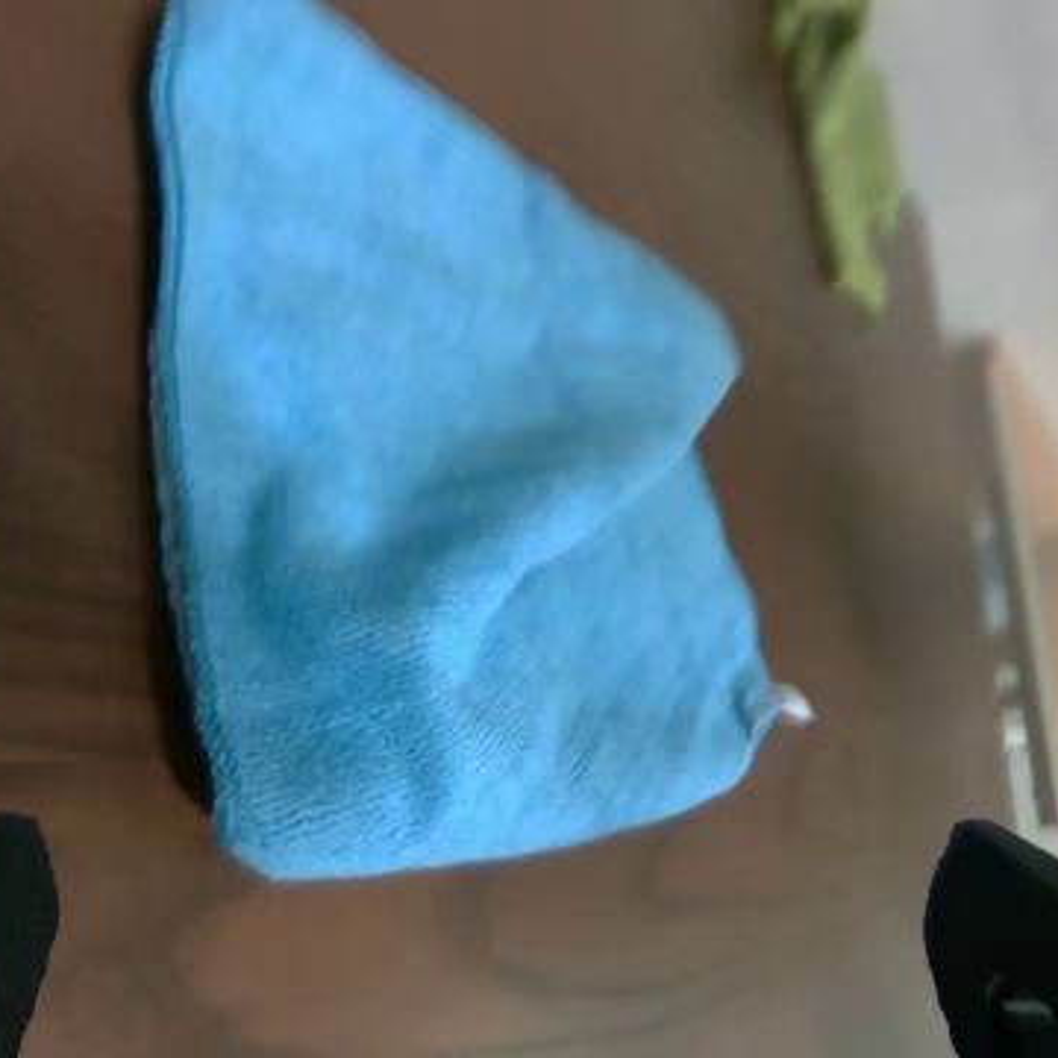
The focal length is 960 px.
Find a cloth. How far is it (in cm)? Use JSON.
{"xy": [439, 365], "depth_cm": 27.4}
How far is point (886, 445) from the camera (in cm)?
71.3
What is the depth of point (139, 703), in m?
0.18
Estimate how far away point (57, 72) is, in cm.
18.9
